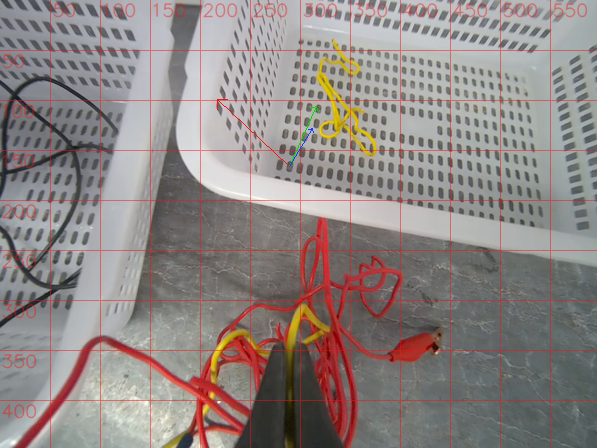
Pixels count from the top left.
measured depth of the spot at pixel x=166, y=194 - 22.3 centimeters
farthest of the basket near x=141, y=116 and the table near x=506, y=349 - The table
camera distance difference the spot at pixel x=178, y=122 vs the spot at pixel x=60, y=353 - 2.8 centimeters
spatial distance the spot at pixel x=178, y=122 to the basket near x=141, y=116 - 2.0 centimeters
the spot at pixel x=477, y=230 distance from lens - 12.5 centimeters
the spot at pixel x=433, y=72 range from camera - 27.2 centimeters
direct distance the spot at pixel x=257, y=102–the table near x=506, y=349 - 28.0 centimeters
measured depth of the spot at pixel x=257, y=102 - 20.2 centimeters
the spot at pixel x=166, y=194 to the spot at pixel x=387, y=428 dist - 25.4 centimeters
